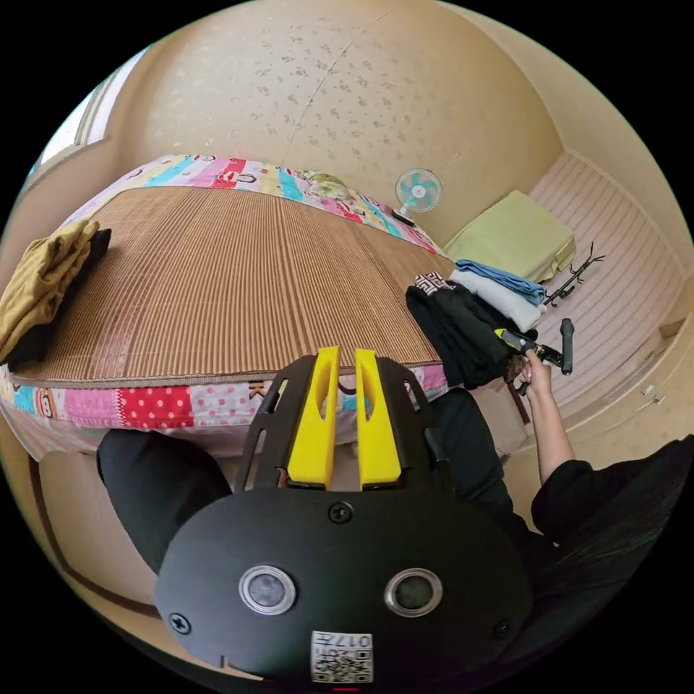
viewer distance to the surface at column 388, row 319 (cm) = 54.0
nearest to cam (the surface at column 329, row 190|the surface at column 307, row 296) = surface at column 307, row 296
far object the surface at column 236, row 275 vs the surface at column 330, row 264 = surface at column 330, row 264
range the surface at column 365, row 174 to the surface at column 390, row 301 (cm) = 153.9
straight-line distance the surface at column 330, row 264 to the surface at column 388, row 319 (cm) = 23.5
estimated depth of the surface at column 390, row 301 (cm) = 60.3
